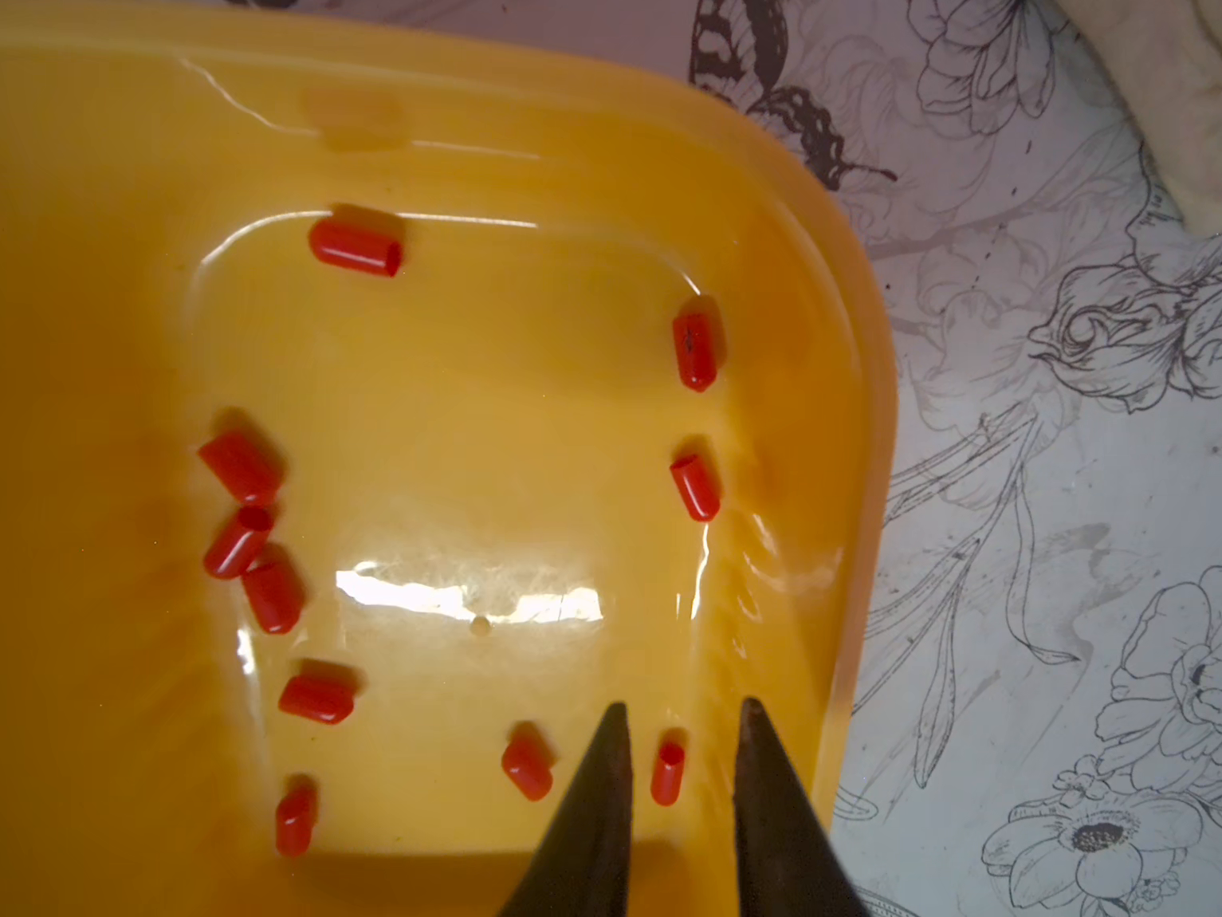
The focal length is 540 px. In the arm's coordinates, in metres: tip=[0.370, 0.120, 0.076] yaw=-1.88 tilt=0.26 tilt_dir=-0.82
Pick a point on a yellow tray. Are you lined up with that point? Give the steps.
Yellow tray: pixel (841, 332)
Where the gripper would land: (656, 554)
Error right in the picture ~ 0.025 m
Error up in the picture ~ 0.066 m
Picture right, in the arm's axes = (cos(yaw), sin(yaw)) = (cos(-1.88), sin(-1.88)) = (-0.304, -0.953)
Picture up, in the arm's axes = (-sin(yaw), cos(yaw)) = (0.953, -0.304)
Move = error right * picture right + error up * picture up = 0.025 * (-0.304, -0.953) + 0.066 * (0.953, -0.304) = (0.055, -0.044) m
Goal = tip + move = (0.370, 0.120) + (0.055, -0.044) = (0.425, 0.076) m
Distance to move = sqrt(0.055**2 + (-0.044)**2) = 0.070 m
Lined up (within 0.02 m)? 0.070 >= 0.02, so no
